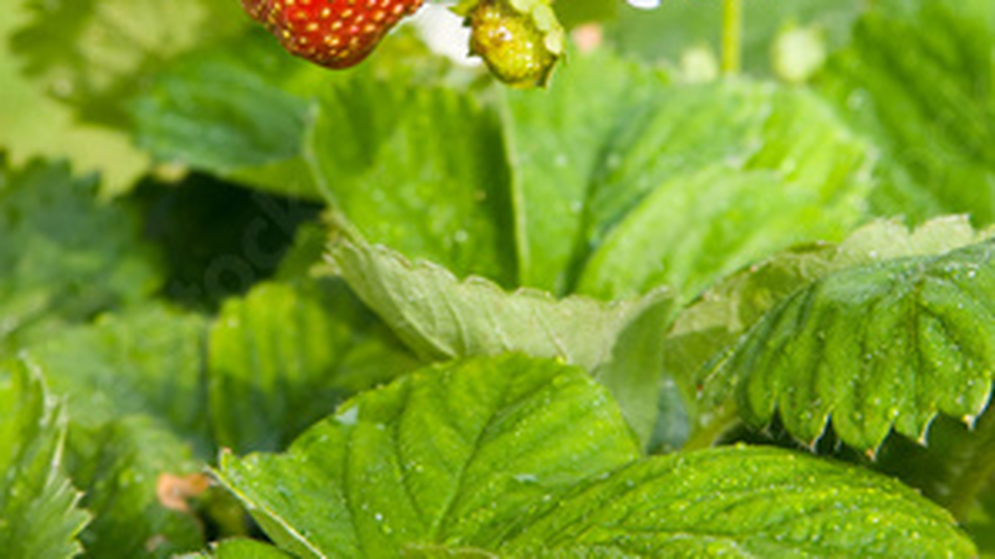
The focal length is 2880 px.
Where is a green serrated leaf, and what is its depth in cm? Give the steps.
Position in the image: (732, 550)
Endpoints: (417, 550), (966, 557)
Size in the image = sqrt((966 - 417)**2 + (557 - 550)**2) = 549 px
Real size ~ 5.7 cm
Depth = focal length * real size / size in the image = 2880 * 5.7 / 549 = 29.9 cm
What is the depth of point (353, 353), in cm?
40.6
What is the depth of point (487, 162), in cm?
39.9
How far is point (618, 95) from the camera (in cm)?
42.2
